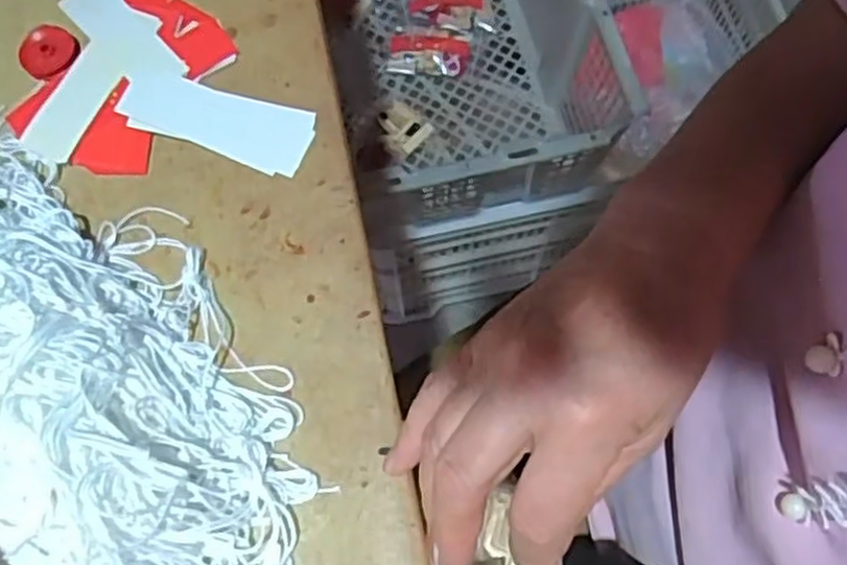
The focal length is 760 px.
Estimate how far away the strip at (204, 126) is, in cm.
36.5
